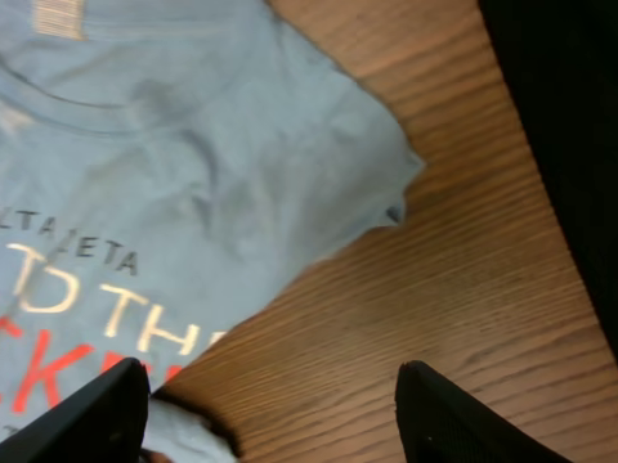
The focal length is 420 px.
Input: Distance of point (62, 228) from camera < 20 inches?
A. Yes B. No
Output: A
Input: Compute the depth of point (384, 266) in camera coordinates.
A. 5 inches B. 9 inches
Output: B
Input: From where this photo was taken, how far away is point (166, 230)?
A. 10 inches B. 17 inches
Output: A
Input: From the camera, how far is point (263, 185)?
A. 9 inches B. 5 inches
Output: A
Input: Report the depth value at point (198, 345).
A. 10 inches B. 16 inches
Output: A
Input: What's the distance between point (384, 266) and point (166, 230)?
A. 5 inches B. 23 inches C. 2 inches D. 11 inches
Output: A
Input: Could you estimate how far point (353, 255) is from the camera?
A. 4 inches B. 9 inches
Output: B
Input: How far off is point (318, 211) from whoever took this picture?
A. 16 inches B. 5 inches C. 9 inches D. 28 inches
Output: C
